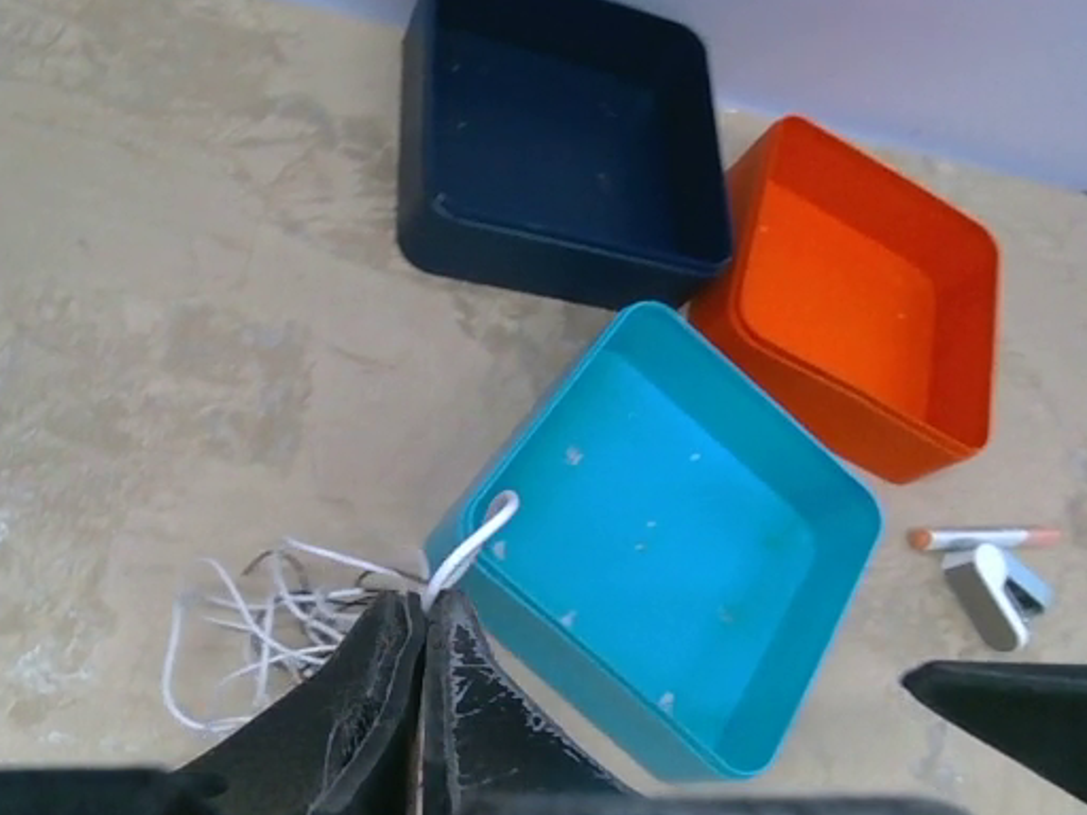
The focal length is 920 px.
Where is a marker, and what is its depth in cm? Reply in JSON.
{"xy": [933, 538], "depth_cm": 56.5}
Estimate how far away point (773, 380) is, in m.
0.531
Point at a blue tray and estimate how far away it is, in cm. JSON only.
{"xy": [663, 580], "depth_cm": 49.5}
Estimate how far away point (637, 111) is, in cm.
61.4
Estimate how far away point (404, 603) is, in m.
0.133
